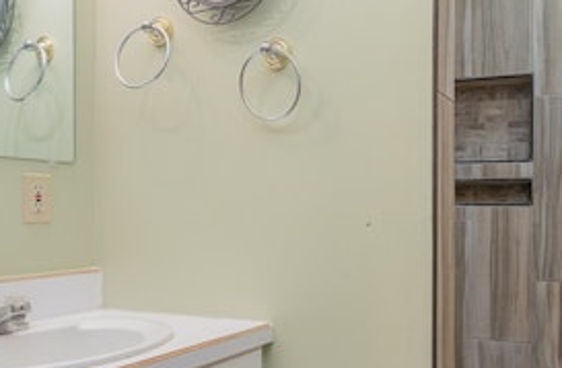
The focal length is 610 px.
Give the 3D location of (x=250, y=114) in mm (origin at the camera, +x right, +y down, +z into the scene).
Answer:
(-63, -162, 1482)

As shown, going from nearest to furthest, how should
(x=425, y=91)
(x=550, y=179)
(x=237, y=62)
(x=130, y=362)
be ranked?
(x=130, y=362), (x=425, y=91), (x=237, y=62), (x=550, y=179)

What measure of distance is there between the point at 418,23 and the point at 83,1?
92cm

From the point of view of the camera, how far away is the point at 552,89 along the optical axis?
6.94 feet

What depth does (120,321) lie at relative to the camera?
150 centimetres

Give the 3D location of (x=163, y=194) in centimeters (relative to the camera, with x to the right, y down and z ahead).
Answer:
(-28, 3, 161)

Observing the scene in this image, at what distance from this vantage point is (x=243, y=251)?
4.83 ft

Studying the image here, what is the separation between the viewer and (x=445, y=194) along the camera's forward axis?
4.27ft

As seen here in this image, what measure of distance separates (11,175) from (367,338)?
916 millimetres

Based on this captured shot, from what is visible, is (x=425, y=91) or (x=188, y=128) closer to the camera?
(x=425, y=91)

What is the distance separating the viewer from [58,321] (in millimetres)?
1535

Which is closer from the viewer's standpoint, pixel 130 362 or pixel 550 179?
pixel 130 362

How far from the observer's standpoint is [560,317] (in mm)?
2049

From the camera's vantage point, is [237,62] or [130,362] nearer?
[130,362]

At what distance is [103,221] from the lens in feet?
5.61

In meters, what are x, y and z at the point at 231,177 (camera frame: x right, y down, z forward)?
(-0.11, -0.01, 1.50)

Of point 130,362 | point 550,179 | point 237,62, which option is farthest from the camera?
point 550,179

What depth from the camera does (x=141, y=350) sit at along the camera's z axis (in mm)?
1137

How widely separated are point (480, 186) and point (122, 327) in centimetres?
149

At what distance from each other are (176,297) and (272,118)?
1.67 ft

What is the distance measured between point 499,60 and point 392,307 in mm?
1353

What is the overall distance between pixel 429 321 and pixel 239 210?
52 cm

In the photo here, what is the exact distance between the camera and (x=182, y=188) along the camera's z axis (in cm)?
158
